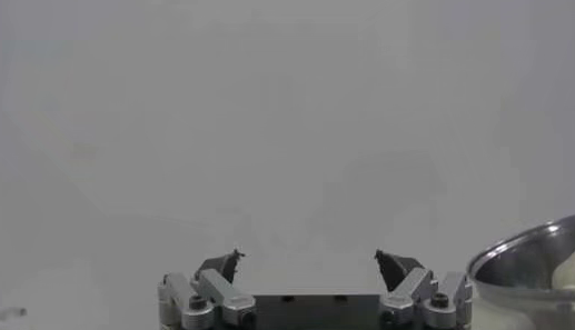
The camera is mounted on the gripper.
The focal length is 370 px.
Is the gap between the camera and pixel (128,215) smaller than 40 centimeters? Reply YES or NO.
NO
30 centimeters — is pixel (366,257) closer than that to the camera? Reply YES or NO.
NO
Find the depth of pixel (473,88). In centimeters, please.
67.6
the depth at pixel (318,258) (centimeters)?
64.8
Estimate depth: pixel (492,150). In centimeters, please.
66.4
